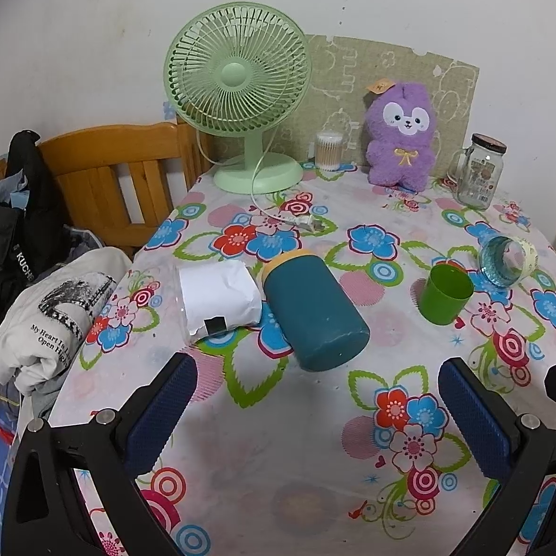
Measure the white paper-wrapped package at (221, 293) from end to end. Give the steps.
Physical size ~ 6.2 cm
Edges: (216, 261), (227, 331)
Size in the image = sqrt((227 - 216)**2 + (331 - 261)**2) = 71 px
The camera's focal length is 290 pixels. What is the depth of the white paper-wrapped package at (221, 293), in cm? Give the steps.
Depth = focal length * physical size / size in the image = 290 * 6.2 / 71 = 25.3 cm
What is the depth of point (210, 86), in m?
0.320
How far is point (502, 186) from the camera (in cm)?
61.3
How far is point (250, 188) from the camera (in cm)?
48.1
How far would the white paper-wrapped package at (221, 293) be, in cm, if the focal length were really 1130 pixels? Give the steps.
Depth = focal length * physical size / size in the image = 1130 * 6.2 / 71 = 98.7 cm
